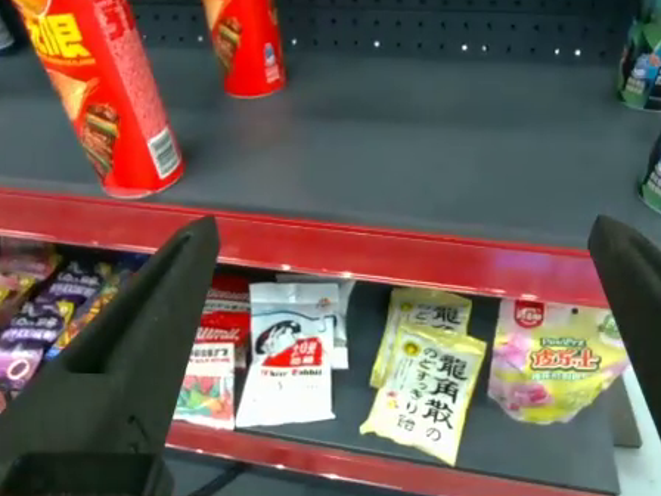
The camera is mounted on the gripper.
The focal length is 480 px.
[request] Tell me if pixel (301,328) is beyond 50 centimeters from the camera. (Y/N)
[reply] Y
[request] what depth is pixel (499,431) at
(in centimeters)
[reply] 67.4 centimeters
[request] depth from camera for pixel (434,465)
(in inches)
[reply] 25.3 inches
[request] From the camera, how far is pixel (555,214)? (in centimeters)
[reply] 33.8 centimeters
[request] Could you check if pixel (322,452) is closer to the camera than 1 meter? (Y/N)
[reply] Y
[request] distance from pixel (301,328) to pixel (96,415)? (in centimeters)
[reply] 68.4 centimeters
